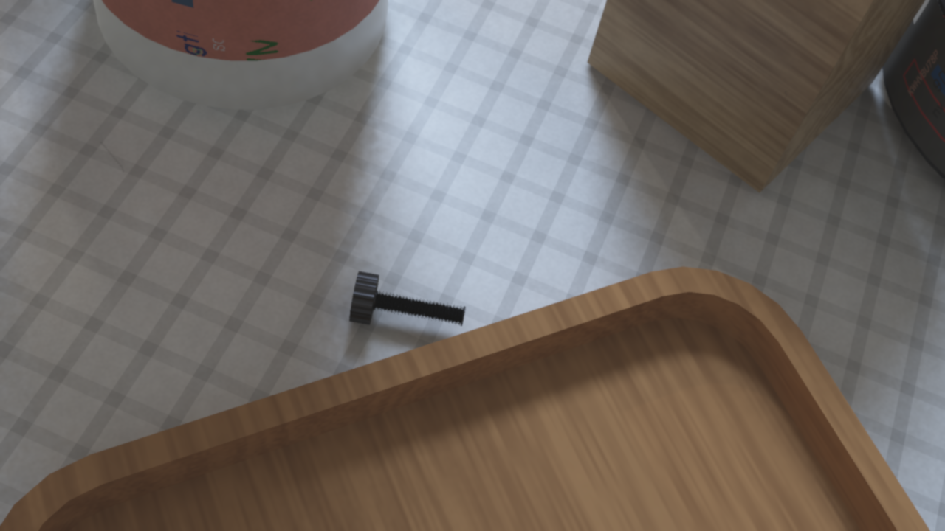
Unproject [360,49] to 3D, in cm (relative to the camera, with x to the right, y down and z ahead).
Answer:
(-2.4, -4.6, 23.9)

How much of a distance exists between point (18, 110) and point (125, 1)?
33mm

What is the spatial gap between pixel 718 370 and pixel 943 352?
5.0 centimetres

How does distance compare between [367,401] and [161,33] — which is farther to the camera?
[161,33]

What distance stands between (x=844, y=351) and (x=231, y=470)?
12.0 centimetres

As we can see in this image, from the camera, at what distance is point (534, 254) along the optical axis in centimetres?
22.4

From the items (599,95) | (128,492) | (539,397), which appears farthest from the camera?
(599,95)

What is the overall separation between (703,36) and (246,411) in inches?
4.56

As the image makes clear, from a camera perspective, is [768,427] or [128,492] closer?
[128,492]

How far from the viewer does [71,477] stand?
0.175 m

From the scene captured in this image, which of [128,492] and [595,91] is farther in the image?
[595,91]

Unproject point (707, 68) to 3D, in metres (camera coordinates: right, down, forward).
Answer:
(0.048, -0.040, 0.228)

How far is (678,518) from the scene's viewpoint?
19.5 cm

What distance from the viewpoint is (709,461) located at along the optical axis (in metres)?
0.201

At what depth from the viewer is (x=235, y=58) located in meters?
0.221

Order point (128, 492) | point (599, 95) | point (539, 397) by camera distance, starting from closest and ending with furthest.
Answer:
point (128, 492) < point (539, 397) < point (599, 95)

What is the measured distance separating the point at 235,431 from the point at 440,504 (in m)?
0.037

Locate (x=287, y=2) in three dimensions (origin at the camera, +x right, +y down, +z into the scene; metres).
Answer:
(-0.035, -0.050, 0.211)

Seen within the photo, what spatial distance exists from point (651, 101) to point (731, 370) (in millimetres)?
66

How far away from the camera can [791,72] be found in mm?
214

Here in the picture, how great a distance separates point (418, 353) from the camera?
0.194 metres

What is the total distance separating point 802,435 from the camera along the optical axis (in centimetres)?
20.7

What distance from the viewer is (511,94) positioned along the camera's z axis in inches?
9.69
